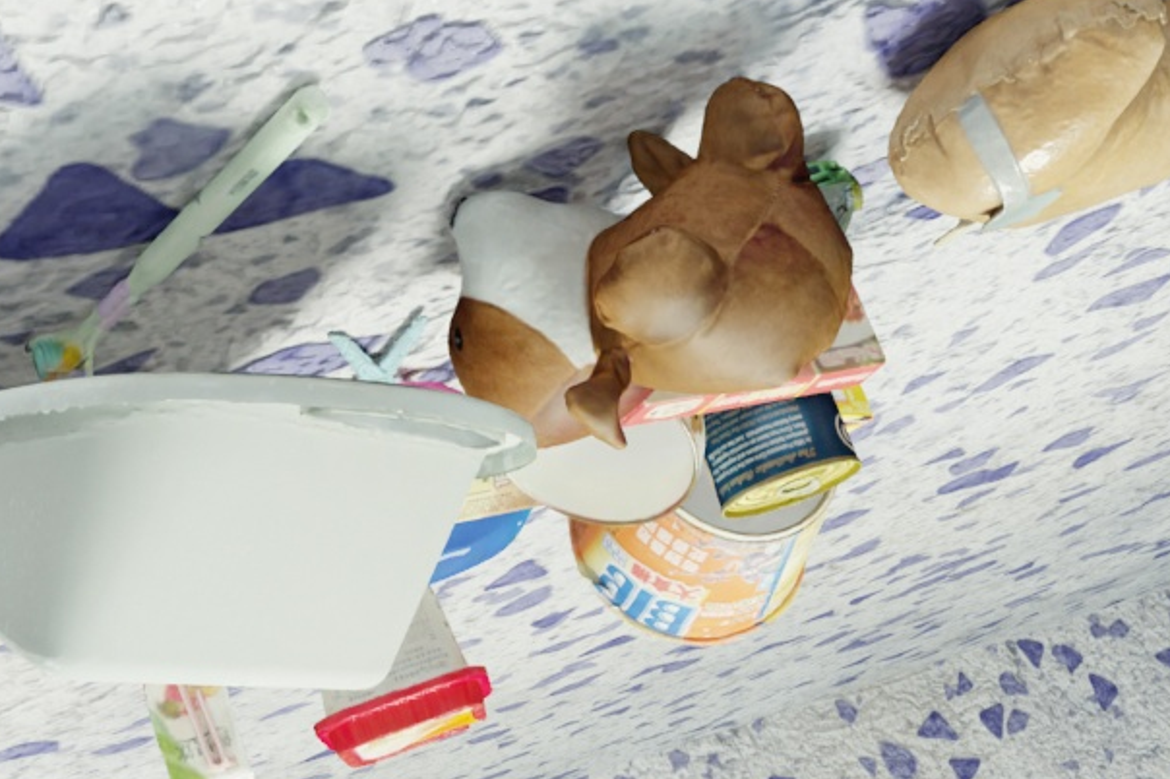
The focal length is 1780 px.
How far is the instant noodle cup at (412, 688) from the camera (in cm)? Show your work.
Endpoints: (444, 613), (319, 740)
Real size ~ 11.7 cm
Apparent size = sqrt((444 - 319)**2 + (740 - 613)**2) = 178 px
Distance = focal length * real size / apparent size = 1780 * 11.7 / 178 = 117.0 cm
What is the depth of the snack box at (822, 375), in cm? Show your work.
Endpoints: (622, 425), (868, 317)
Real size ~ 12.9 cm
Apparent size = sqrt((868 - 622)**2 + (425 - 317)**2) = 269 px
Distance = focal length * real size / apparent size = 1780 * 12.9 / 269 = 85.4 cm
